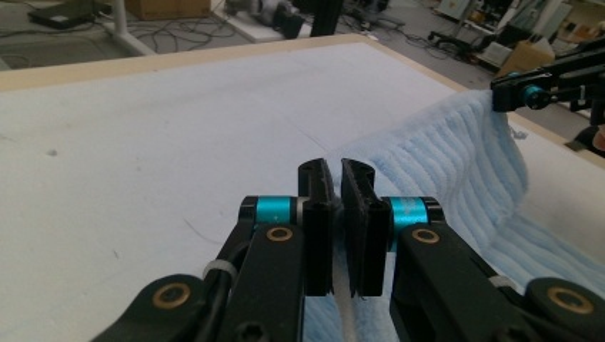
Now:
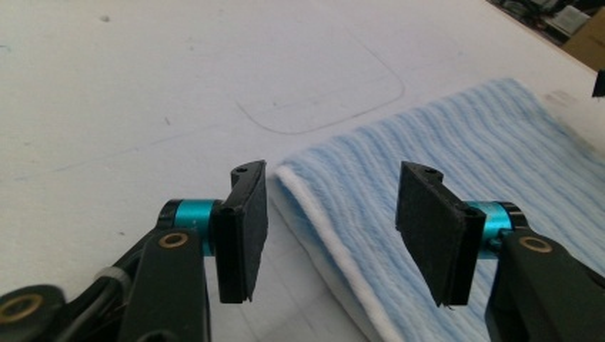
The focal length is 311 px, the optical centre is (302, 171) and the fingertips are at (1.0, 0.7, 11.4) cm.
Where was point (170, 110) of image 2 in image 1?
[118, 241]
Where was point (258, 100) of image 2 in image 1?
[205, 212]
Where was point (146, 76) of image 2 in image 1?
[93, 208]
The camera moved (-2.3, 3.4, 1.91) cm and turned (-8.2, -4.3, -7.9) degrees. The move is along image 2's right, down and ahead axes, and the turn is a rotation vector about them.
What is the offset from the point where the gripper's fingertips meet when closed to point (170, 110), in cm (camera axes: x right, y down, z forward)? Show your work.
In image 1: (118, 241)
Lens distortion: small
Corrected for the turn = (118, 241) rotated by (8.2, 4.3, 7.9) degrees = (146, 171)
Shift in y = 171 − 110 = 61 px
Pixels from centre = 171 − 171 = 0 px
Depth = (focal length × move down − pixels from centre × move ahead) / shift = (311 × 3.4 − 0 × 1.91) / 61 = (1057.4 − 0) / 61 = 1057.4 / 61 = 17.3 cm
Right of the camera = (x − centre x) × depth / focal length = (170 − 302) × 17.3 / 311 = -7.3 cm
Down from the camera = (y − centre y) × depth / focal length = (110 − 171) × 17.3 / 311 = -3.4 cm
Offset = (right, down, depth) − fingertips = (-7.3, -3.4, 17.3) − (1.0, 0.7, 11.4) = (-8.3, -4.1, 5.9) cm
Would closing now pinch that exact spot? no
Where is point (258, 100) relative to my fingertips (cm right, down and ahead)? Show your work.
In image 1: (205, 212)
Lens distortion: small
Corrected for the turn = (205, 212) rotated by (8.2, 4.3, 7.9) degrees = (229, 155)
Shift in y = 155 − 100 = 55 px
Pixels from centre = 155 − 171 = -16 px
Depth = (focal length × move down − pixels from centre × move ahead) / shift = (311 × 3.4 − (-16) × 1.91) / 55 = (1057.4 − (-30.56)) / 55 = 1087.96 / 55 = 19.8 cm
Right of the camera = (x − centre x) × depth / focal length = (258 − 302) × 19.8 / 311 = -2.8 cm
Down from the camera = (y − centre y) × depth / focal length = (100 − 171) × 19.8 / 311 = -4.5 cm
Offset = (right, down, depth) − fingertips = (-2.8, -4.5, 19.8) − (1.0, 0.7, 11.4) = (-3.8, -5.2, 8.4) cm
Would closing now pinch that exact spot? no
